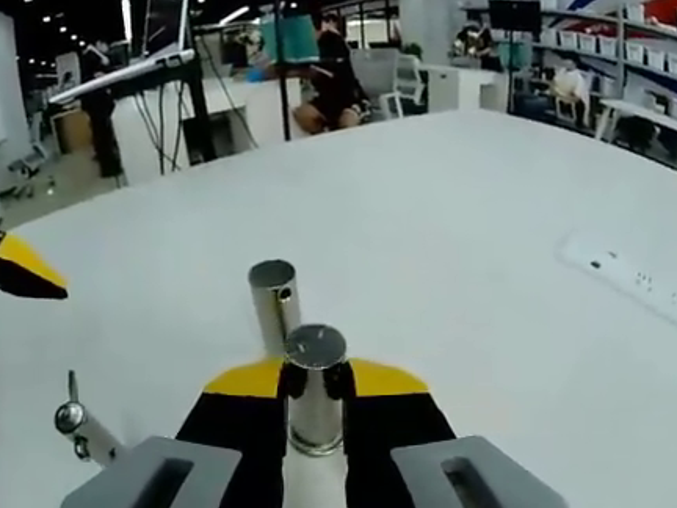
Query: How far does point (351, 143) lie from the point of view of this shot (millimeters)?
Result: 522 millimeters
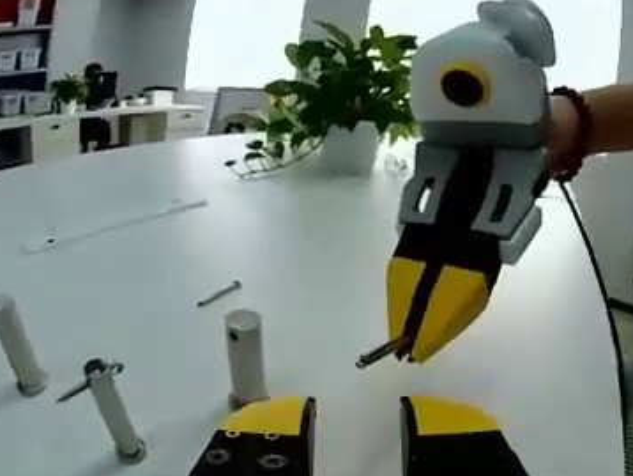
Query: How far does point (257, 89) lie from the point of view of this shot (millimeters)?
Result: 2132 millimeters
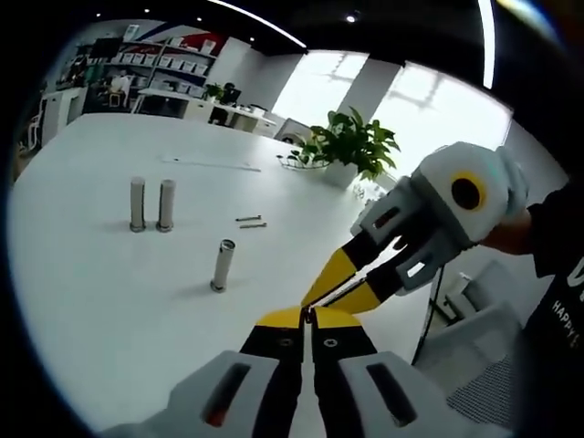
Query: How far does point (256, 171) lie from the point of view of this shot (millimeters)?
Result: 547 millimeters
